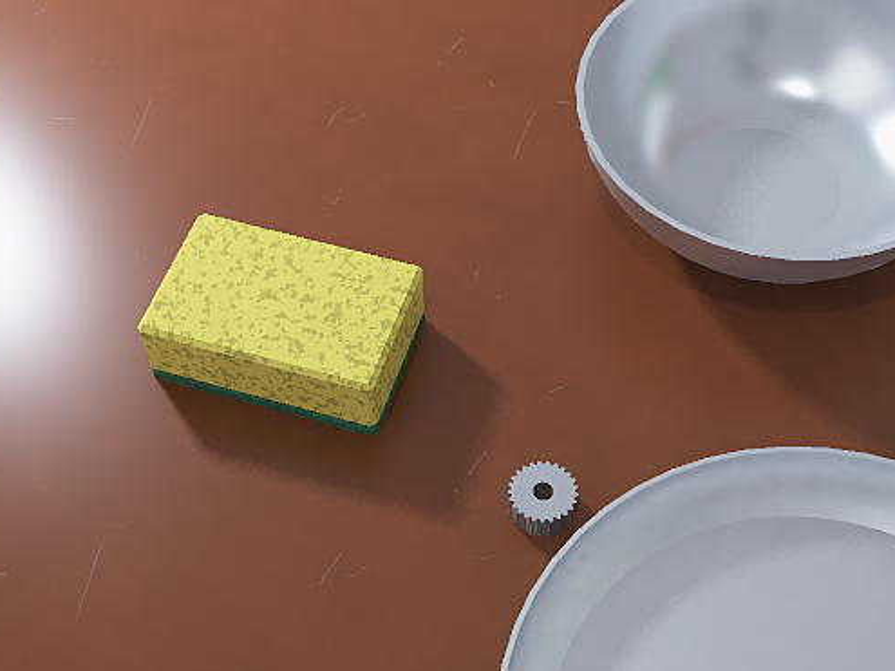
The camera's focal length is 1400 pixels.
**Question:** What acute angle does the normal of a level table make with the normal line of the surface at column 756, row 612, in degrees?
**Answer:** 0°

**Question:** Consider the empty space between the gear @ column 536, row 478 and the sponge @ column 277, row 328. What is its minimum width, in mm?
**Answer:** 58 mm

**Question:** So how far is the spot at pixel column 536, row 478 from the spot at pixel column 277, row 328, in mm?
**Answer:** 113 mm

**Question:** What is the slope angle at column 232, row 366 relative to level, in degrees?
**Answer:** 90°

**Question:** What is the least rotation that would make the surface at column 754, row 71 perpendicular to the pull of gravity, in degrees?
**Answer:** 42°

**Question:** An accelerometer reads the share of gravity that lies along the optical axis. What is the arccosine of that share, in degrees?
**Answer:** 36°

